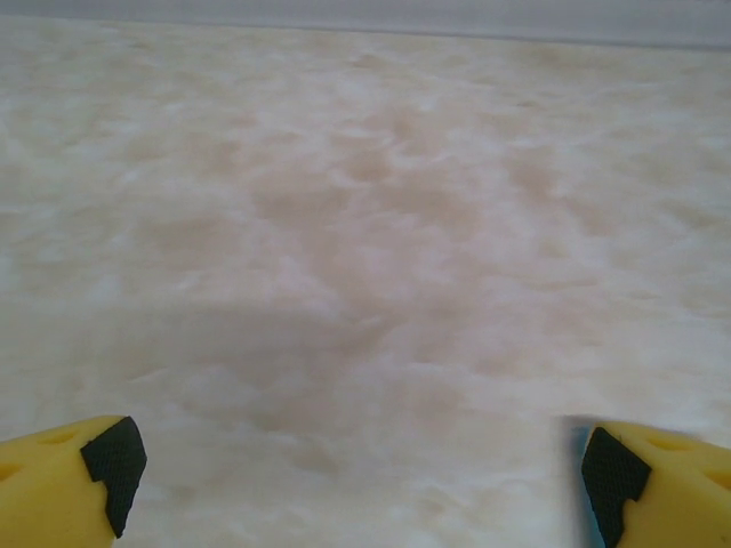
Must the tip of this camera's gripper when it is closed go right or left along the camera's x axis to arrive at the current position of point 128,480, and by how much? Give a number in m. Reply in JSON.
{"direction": "left", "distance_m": 0.047}

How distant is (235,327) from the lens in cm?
26.8

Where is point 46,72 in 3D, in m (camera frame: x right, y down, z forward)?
(-0.271, -0.179, 0.386)

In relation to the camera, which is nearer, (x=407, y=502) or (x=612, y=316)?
(x=407, y=502)

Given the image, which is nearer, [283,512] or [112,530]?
[112,530]

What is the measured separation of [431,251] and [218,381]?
161mm

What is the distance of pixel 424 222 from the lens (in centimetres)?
32.5

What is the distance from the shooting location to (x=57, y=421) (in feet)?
0.752

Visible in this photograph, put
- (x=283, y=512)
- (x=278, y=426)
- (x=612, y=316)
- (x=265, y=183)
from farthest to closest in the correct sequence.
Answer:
(x=265, y=183)
(x=612, y=316)
(x=278, y=426)
(x=283, y=512)

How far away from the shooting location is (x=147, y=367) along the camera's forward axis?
250 millimetres

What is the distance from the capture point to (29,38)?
412mm

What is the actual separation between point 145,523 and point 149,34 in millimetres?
427

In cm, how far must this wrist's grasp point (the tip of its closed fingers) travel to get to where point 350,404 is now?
15.7

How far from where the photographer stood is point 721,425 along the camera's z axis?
25.7 cm

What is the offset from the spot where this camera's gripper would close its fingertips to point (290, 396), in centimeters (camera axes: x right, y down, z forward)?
(-3.8, 3.1, 15.3)

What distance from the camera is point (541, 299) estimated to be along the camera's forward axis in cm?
29.6

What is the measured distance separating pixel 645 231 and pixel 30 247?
434mm

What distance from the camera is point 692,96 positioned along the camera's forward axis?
447 mm

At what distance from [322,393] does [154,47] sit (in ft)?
1.219

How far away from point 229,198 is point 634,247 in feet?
0.979

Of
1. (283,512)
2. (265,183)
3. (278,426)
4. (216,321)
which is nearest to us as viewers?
(283,512)

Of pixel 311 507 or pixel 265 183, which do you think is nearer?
pixel 311 507

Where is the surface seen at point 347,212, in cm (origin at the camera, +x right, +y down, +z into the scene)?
(-0.7, -4.7, 32.4)

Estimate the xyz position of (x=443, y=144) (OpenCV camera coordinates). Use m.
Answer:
(0.072, -0.111, 0.374)

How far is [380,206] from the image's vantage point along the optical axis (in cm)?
33.0

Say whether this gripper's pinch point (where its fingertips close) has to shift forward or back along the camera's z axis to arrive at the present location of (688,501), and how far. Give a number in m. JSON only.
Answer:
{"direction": "back", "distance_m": 0.028}

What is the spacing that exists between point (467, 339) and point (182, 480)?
0.574 ft
